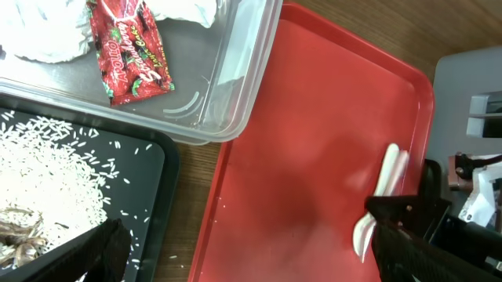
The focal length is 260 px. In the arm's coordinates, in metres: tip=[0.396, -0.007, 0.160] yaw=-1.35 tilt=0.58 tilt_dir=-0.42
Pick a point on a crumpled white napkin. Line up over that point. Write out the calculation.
Crumpled white napkin: at (47, 35)
Where the gripper would land: (187, 174)
Offset right in the picture ~ -0.108 m
Offset up in the picture ~ 0.112 m
Picture right, in the arm's axes = (cos(yaw), sin(yaw)) = (cos(-1.35), sin(-1.35)) = (0.219, -0.976)
Picture up, in the arm's axes = (-sin(yaw), cos(yaw)) = (0.976, 0.219)
Move = offset right * picture right + offset up * picture up = -0.108 * (0.219, -0.976) + 0.112 * (0.976, 0.219) = (0.086, 0.130) m
Target = tip + move = (0.396, -0.007) + (0.086, 0.130) = (0.482, 0.123) m
Distance to move = sqrt(0.086**2 + 0.130**2) = 0.156 m
Lined up already (within 0.02 m)? 0.156 >= 0.02, so no
